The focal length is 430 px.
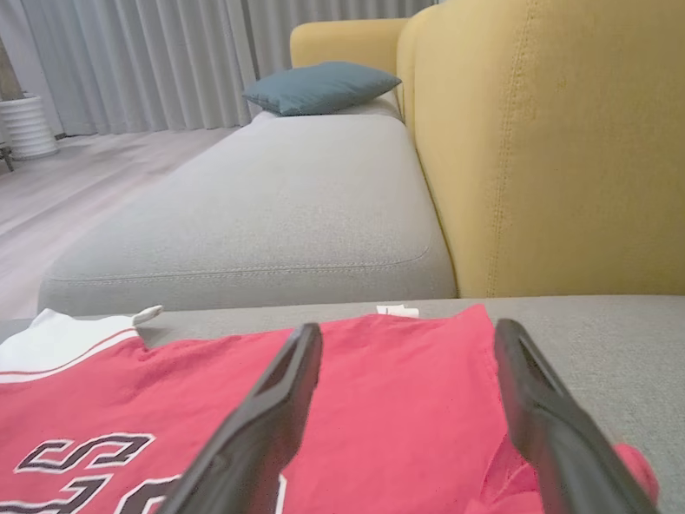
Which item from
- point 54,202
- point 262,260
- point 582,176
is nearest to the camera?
point 582,176

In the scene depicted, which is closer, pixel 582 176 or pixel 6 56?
pixel 582 176

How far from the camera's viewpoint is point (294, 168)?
841 millimetres

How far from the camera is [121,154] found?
3080 mm

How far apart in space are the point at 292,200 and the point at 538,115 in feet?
1.256

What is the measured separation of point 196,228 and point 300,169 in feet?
0.864

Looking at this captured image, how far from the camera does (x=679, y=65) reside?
1.173 feet

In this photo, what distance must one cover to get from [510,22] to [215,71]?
11.681 feet

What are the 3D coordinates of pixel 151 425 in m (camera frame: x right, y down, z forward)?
(-0.112, 0.100, 0.259)

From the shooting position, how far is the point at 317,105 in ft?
5.126

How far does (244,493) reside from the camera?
0.223ft

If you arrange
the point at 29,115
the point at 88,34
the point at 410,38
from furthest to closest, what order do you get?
the point at 88,34 → the point at 29,115 → the point at 410,38

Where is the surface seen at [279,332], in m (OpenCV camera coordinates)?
(-0.047, 0.058, 0.331)

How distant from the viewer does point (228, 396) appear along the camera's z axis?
10.77 inches

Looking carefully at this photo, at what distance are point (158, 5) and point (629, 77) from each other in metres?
3.802

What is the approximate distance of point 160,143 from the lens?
3.287 meters

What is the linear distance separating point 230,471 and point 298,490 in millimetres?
156

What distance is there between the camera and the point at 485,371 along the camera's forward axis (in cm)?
25.0

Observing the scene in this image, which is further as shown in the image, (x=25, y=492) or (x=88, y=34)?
(x=88, y=34)

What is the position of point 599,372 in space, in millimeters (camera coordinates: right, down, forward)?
(172, 77, 261)

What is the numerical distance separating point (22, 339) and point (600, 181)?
0.546 meters

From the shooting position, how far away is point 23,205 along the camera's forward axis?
2.164m
